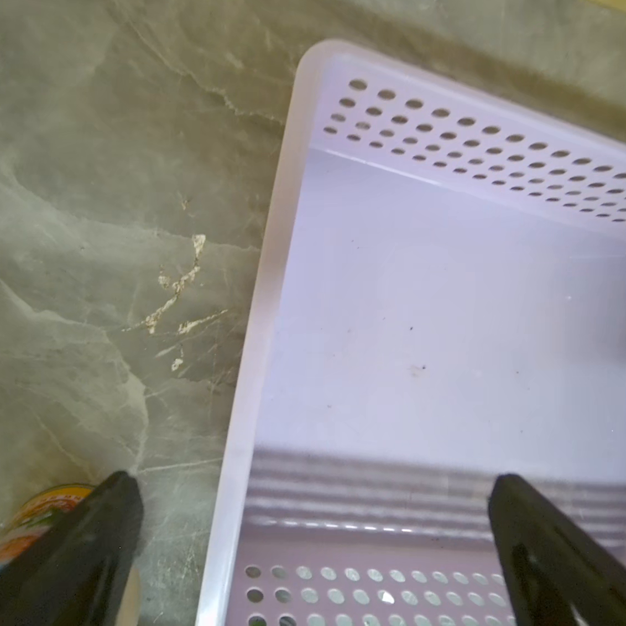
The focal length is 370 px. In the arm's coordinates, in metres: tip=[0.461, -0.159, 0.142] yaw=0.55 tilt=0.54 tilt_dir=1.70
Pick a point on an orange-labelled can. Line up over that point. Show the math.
Orange-labelled can: pixel (45, 514)
Where the gripper would land: (256, 378)
Gap right in the image ≈ -0.105 m
Gap up in the image ≈ -0.051 m
Image right, in the arm's axes = (cos(yaw), sin(yaw)) = (cos(0.55), sin(0.55)) = (0.853, 0.523)
Image up, in the arm's axes = (-sin(yaw), cos(yaw)) = (-0.523, 0.853)
Move = gap right × image right + gap up × image up = -0.105 × (0.853, 0.523) + (-0.051) × (-0.523, 0.853) = (-0.063, -0.098) m
New position = tip + move = (0.461, -0.159) + (-0.063, -0.098) = (0.398, -0.257) m
Length of the move = √((-0.063)² + (-0.098)²) = 0.117 m
Lined up before the move (within 0.02 m)? 0.117 ≥ 0.02, so no
